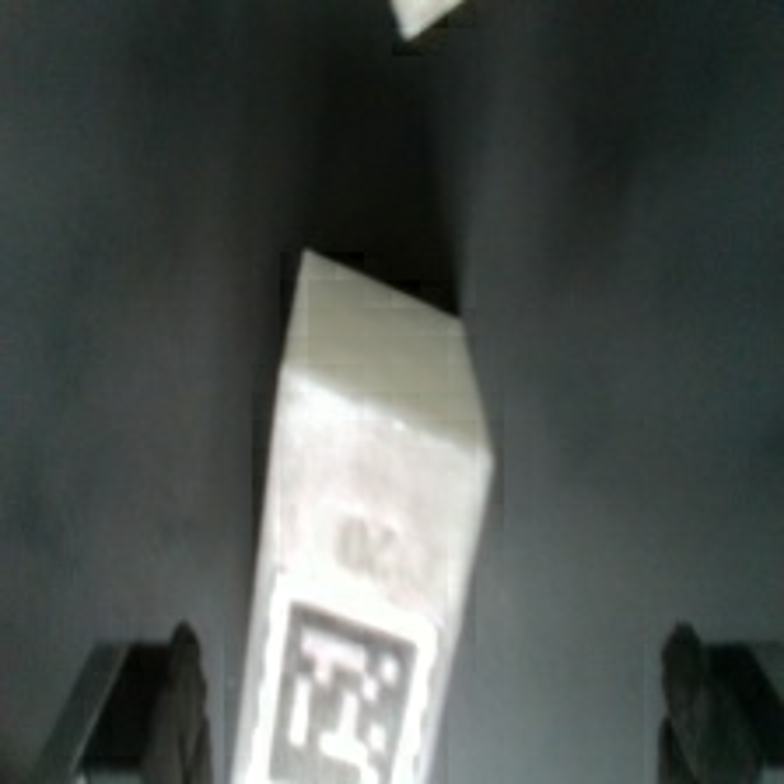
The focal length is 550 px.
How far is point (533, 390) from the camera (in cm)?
10.8
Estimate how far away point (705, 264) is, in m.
0.10
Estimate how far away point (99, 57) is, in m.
0.09
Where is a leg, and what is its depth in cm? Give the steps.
Location: (369, 491)
Edge pixels: (265, 516), (477, 541)
Apparent span = sqrt((477 - 265)^2 + (541 - 516)^2) = 213 px
Real span: about 3.0 cm
Depth = focal length * real span / apparent span = 550 * 3.0 / 213 = 7.7 cm
